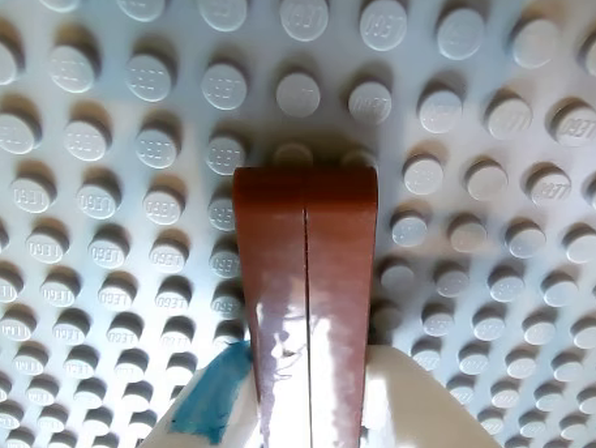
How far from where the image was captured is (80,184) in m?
0.113

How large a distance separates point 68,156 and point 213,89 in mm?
40

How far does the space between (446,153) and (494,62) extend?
0.020 meters

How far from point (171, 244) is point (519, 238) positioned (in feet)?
0.298

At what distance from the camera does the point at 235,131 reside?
0.106 meters

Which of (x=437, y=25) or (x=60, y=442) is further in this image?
(x=60, y=442)

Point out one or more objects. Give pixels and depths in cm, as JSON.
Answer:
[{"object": "grey studded baseplate", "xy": [574, 127], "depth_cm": 10.6}]

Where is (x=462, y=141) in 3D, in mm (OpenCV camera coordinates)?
(37, -18, 108)

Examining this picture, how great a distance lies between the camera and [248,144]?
0.354 ft

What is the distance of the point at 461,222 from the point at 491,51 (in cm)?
3.9

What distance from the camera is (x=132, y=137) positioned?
0.351ft

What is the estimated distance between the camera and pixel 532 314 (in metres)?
0.134

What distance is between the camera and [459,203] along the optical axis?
0.381 feet

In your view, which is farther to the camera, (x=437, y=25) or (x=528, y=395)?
(x=528, y=395)

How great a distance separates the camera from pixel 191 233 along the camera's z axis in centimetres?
12.0

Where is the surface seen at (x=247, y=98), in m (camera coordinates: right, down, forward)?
(-0.011, -0.027, 0.103)

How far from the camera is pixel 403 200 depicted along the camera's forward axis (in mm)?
116
